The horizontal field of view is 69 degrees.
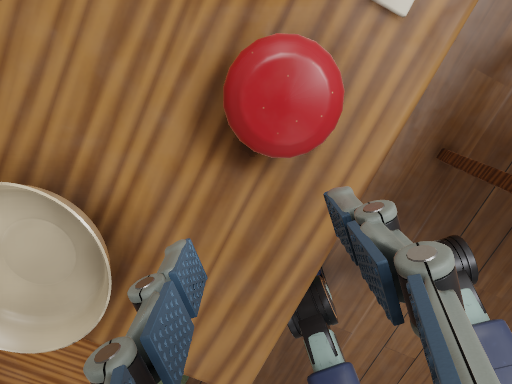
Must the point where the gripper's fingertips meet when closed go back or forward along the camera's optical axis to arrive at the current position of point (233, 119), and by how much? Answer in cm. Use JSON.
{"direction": "forward", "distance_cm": 13.0}

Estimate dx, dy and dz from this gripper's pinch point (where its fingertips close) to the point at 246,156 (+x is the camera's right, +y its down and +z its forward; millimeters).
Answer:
(-13, -63, 194)

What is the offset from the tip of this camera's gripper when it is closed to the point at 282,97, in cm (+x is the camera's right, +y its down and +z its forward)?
(1.6, -10.0, 11.5)

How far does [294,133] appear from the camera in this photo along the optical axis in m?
0.30

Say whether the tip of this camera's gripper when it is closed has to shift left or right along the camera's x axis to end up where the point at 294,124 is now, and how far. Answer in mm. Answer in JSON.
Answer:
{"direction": "right", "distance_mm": 26}

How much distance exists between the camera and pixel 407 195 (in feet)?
3.75

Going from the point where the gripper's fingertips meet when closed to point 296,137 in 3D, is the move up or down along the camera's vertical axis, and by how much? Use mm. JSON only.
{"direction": "up", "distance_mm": 72}

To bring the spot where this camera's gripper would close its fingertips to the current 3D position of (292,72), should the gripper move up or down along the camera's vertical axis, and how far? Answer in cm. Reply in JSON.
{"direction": "up", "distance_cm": 11.8}

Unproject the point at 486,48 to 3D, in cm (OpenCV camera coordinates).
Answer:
(62.7, -39.0, 102.0)

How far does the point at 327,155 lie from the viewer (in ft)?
1.20

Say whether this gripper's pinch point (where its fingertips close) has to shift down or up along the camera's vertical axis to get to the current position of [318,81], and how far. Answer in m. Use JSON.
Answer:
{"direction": "up", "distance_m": 0.112}

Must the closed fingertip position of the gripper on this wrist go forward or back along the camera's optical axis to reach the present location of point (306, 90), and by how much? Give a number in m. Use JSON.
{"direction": "forward", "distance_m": 0.116}

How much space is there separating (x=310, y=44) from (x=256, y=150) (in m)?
0.09

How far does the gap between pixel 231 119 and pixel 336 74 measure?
89mm

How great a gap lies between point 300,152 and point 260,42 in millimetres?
91

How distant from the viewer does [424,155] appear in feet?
3.63

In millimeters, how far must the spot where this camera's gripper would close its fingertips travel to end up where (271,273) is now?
241

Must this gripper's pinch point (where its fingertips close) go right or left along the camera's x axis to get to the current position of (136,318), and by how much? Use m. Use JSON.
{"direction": "left", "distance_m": 0.047}

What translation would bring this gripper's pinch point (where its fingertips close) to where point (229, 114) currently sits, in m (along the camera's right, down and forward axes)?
(-0.025, -0.090, 0.131)

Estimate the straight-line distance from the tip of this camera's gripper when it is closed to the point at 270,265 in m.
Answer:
0.24
